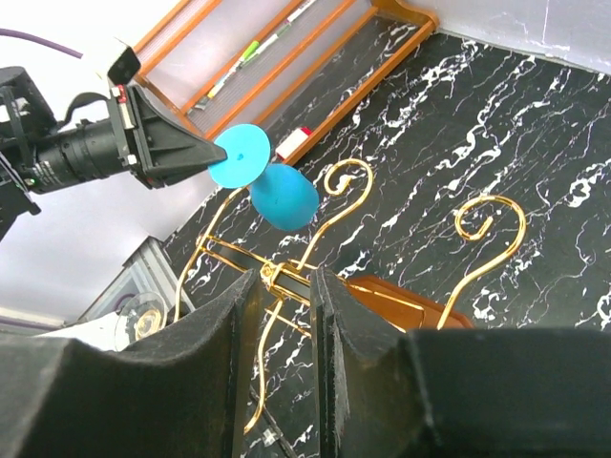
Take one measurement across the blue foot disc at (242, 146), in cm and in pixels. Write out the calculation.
Physical size ≈ 7.4 cm
Edges: (232, 188), (248, 124)
Size in pixels = sqrt((248 - 232)^2 + (188 - 124)^2) = 66 px
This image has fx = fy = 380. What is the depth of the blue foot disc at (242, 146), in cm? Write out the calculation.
Depth = focal length * physical size / size in pixels = 380 * 7.4 / 66 = 42.6 cm
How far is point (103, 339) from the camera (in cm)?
52.1
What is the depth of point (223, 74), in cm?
71.2
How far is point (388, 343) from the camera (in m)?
0.074
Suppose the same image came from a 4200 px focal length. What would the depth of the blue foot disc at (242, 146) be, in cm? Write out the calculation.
Depth = focal length * physical size / size in pixels = 4200 * 7.4 / 66 = 470.9 cm
